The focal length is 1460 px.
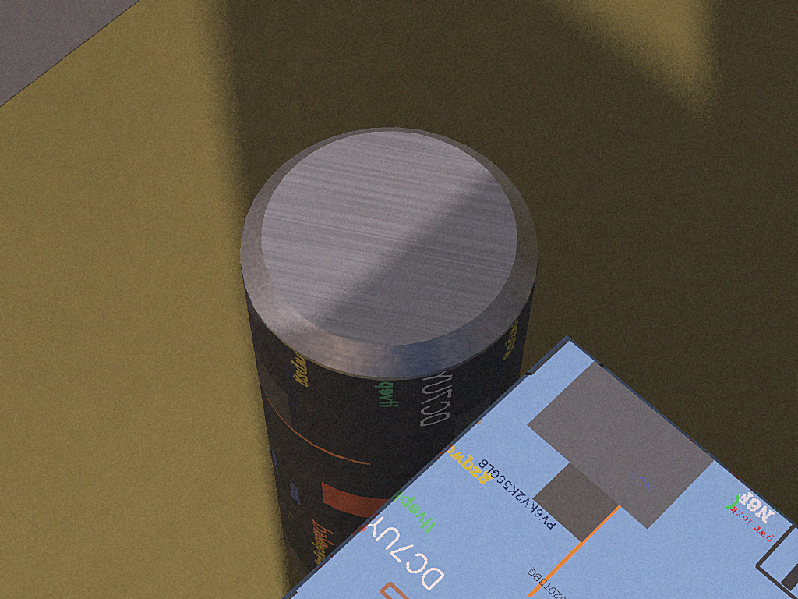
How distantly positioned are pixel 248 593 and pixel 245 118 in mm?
148

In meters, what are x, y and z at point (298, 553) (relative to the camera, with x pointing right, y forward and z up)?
(-0.024, 0.345, -0.060)

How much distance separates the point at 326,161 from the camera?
0.867ft

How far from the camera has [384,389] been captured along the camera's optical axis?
250 millimetres

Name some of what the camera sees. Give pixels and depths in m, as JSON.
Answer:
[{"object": "can", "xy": [379, 317], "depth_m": 0.248}]

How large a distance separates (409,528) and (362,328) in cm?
5.9

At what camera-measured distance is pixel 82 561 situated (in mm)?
366

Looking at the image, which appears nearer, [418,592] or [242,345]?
[418,592]

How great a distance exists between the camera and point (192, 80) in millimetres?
445

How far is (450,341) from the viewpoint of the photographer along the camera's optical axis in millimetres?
246

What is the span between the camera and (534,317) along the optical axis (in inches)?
15.87

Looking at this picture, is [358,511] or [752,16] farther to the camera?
[752,16]

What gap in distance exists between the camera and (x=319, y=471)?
0.288 metres

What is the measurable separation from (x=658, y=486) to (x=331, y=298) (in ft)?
0.245

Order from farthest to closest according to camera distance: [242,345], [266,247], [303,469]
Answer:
[242,345] > [303,469] > [266,247]

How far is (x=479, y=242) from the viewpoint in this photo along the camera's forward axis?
0.256 m

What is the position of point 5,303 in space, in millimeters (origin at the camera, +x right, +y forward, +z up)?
(-109, 404, -1)

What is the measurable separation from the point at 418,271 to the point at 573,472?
6.5 cm
